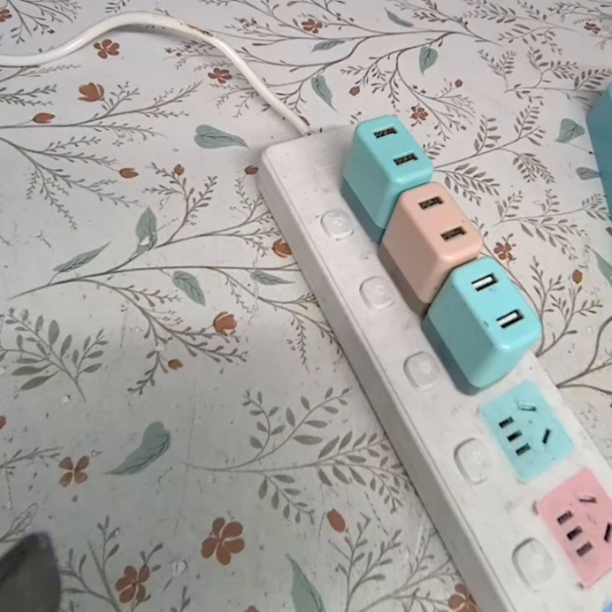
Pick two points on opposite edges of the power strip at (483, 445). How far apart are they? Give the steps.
True span ~ 8.0 cm
Edge pixels: (412, 482), (565, 403)
Span in the image = sqrt((565 - 412)**2 + (482 - 403)**2) = 172 px
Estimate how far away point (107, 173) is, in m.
0.337
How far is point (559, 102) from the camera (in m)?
0.464
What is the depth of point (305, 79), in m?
0.417
